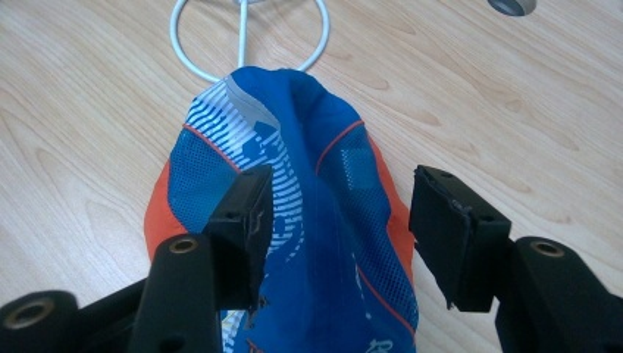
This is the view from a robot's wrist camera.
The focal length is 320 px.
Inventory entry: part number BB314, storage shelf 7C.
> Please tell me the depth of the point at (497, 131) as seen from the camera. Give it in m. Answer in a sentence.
The distance from the camera to the point at (497, 131) is 0.258 m.
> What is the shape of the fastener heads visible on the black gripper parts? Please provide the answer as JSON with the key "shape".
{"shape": "round"}
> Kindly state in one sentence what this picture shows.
The picture shows a black two-jaw gripper positioned around a blue and orange fabric item on a light wood-grain surface.
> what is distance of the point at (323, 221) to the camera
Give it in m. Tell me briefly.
The depth of the point at (323, 221) is 0.140 m.
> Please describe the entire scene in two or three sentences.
A blue fabric item with orange sections, mesh panels and pale printed stripes rests on a light wood-grain surface. Curved white rods or wires extend from beneath its far end. Two black gripper jaws enter from the lower left and lower right, one on each side of the fabric.
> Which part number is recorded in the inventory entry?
The recorded part number is BB314.
